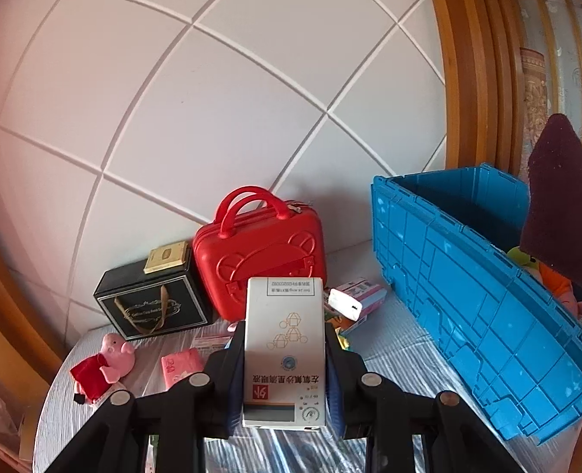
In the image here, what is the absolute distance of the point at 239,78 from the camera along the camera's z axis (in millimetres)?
546

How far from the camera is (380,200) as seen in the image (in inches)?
20.95

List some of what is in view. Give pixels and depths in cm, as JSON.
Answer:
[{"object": "red mini suitcase", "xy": [259, 255], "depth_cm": 56.1}, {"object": "striped tabletop", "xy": [283, 467], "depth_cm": 31.9}, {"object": "white medicine box", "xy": [284, 350], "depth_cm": 9.0}, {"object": "Peppa Pig doll", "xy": [104, 365], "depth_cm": 44.8}, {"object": "pink packet", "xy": [180, 367], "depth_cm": 46.5}, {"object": "blue plastic crate", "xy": [477, 298], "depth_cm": 29.9}]

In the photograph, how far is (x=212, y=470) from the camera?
12.34 inches

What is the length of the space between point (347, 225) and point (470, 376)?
1.917ft

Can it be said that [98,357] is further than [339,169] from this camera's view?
No

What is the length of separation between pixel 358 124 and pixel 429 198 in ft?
0.936

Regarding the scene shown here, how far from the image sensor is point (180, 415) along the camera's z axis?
55mm

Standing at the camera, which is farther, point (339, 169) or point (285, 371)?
point (339, 169)

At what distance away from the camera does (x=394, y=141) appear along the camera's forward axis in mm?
760

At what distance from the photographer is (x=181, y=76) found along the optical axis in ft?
1.624

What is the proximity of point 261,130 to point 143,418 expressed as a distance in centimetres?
64.8

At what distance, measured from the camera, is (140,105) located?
48.8 cm

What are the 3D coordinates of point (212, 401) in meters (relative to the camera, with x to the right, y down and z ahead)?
(-0.024, 0.049, 0.067)

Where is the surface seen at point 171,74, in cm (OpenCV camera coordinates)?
(-26.6, -37.9, 48.3)

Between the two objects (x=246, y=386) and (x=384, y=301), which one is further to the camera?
(x=384, y=301)

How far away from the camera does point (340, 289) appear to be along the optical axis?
585 mm

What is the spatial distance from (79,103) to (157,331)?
61.1 cm
